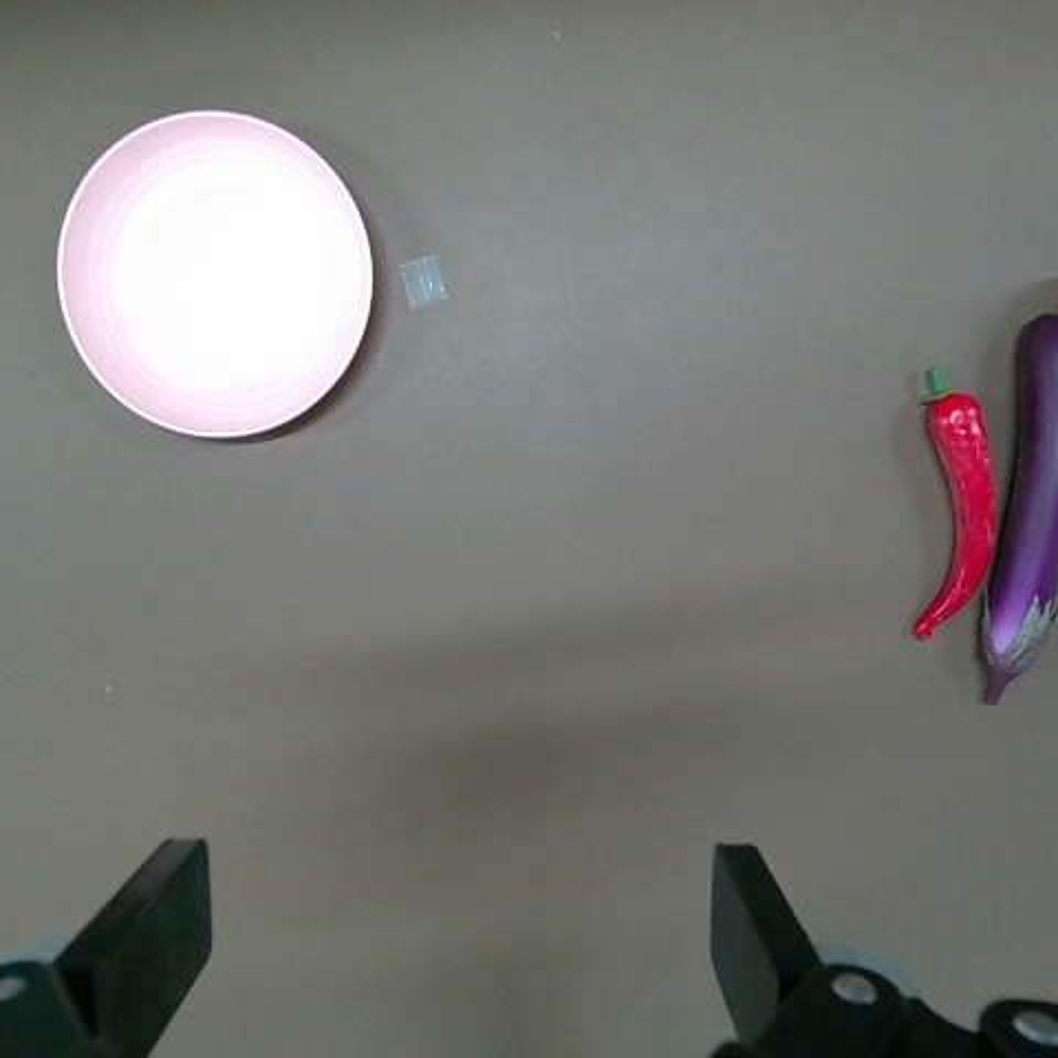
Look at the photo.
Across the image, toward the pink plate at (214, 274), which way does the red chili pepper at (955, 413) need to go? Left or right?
left
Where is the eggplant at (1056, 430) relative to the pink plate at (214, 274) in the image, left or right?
right
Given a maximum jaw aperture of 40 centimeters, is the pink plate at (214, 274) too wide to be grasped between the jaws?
no
